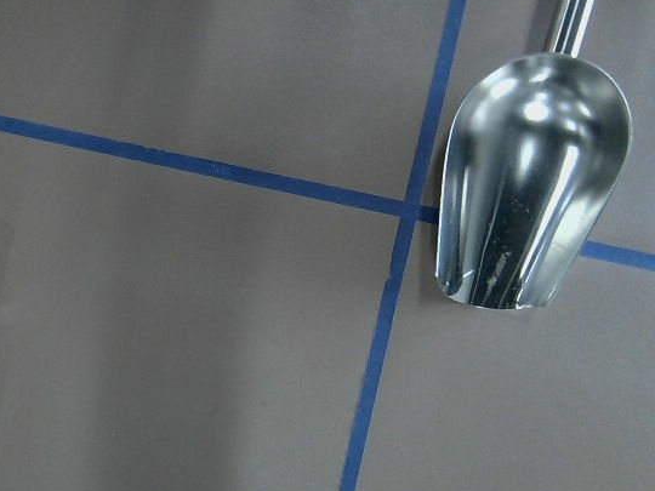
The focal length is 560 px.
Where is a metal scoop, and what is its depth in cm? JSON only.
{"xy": [528, 180], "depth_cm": 31.7}
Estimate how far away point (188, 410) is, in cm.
35.5
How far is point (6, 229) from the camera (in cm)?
35.7
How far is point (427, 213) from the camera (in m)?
0.349
